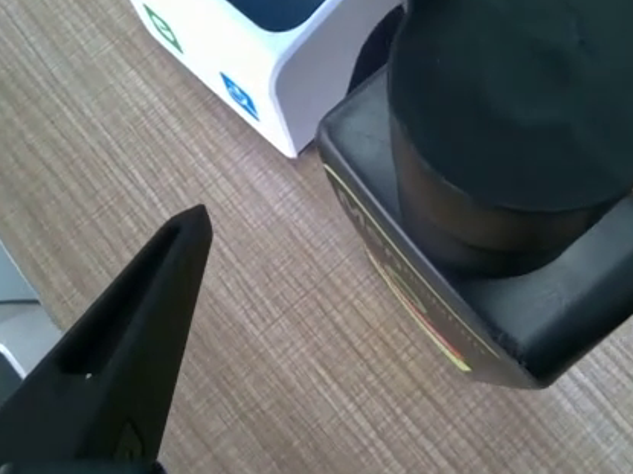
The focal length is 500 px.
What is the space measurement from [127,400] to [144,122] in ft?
0.514

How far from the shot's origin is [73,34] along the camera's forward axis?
0.229m

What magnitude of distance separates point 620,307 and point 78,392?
0.085 m

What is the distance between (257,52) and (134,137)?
0.083 meters

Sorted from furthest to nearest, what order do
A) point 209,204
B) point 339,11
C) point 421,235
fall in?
point 209,204
point 339,11
point 421,235

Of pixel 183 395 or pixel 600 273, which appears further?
pixel 183 395

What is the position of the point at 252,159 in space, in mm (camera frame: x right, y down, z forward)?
(-25, -31, 204)

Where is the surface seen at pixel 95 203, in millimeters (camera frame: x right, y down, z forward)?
(-88, -13, 211)

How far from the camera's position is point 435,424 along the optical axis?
0.167m

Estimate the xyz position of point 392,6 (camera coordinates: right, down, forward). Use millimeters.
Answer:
(27, -79, 171)

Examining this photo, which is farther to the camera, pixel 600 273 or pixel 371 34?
pixel 371 34

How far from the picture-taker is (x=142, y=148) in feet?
0.695

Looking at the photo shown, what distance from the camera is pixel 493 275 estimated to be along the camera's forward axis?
0.077 m

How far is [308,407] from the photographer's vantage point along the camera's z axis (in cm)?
17.6

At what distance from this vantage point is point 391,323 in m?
0.178

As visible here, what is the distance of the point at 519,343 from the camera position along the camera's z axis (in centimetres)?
7.7

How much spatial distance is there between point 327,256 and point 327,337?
30 millimetres

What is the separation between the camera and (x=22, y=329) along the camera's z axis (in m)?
0.770

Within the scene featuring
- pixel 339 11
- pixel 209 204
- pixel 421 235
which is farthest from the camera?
pixel 209 204

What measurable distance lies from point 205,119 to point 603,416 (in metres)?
0.186

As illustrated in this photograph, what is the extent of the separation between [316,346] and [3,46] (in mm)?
193

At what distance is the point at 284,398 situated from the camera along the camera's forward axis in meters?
0.179
